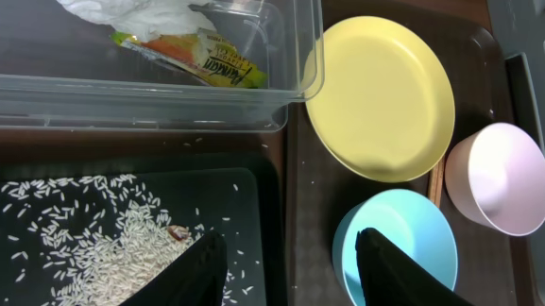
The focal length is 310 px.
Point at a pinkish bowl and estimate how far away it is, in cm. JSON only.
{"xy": [497, 169], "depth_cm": 37.1}
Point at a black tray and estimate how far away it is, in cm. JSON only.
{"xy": [193, 179], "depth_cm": 27.3}
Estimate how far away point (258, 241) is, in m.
0.28
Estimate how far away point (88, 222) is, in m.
0.24
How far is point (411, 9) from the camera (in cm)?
38.7
